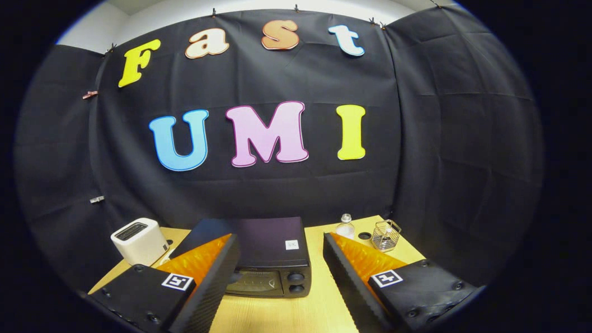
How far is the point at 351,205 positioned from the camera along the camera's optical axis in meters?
1.019

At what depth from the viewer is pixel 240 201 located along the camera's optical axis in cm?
88.3

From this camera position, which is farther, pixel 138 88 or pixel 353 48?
pixel 353 48

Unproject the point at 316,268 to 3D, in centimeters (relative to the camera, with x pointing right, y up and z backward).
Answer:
(7.9, -39.2, -52.5)

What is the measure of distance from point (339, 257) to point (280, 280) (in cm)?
34.5

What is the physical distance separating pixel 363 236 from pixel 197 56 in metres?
1.284

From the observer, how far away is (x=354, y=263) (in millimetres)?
96

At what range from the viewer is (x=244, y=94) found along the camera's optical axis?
0.798 metres

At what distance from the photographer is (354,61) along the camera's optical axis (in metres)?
0.892

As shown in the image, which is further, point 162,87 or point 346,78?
point 346,78

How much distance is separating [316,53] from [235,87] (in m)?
0.508

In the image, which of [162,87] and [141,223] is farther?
[162,87]

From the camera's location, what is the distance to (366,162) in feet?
3.262

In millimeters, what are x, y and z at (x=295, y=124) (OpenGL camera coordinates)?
(-2, 235, -875)

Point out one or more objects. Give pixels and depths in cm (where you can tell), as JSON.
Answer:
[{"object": "white toaster", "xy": [140, 241], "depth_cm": 41.1}, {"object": "light wooden table", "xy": [273, 318]}, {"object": "black toaster oven", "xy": [266, 257], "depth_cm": 36.5}, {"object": "small clear bottle", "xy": [344, 226]}, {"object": "wire basket", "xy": [385, 235]}]

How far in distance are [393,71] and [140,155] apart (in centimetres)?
166.7

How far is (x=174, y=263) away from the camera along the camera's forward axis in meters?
0.080

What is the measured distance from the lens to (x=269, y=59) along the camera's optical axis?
78.9 centimetres
